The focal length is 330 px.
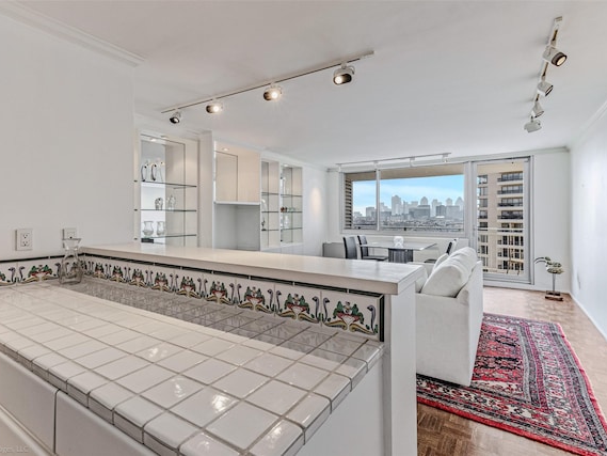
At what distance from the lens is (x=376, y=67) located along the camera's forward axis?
240 cm

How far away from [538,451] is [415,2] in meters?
2.46

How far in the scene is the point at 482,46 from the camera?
2.13 m

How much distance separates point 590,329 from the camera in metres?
3.64

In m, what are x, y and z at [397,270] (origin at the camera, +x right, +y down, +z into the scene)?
(0.34, 0.16, 1.19)

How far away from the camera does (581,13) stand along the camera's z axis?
1.80 meters

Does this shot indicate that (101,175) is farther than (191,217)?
No

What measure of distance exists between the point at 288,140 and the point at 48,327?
3.99 metres

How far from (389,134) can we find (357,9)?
274cm

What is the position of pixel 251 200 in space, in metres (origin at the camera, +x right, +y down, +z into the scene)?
(-0.81, -0.43, 4.99)

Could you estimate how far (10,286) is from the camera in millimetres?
1637

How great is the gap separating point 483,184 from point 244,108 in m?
4.92

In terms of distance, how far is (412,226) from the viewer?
22.5 feet

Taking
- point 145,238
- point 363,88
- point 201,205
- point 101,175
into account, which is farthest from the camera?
point 201,205

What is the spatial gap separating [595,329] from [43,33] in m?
5.47

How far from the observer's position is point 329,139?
15.2 ft

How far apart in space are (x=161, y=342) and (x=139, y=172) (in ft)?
9.57

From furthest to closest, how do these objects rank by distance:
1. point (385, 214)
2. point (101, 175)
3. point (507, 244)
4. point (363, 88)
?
point (385, 214) > point (507, 244) > point (363, 88) > point (101, 175)

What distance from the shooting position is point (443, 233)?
21.2 feet

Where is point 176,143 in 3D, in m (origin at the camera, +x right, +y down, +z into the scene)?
(-1.58, -1.05, 4.01)

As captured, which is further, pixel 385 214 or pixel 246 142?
pixel 385 214

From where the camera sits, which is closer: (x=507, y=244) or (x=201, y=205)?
(x=201, y=205)

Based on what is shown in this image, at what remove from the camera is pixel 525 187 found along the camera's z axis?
5.80 m
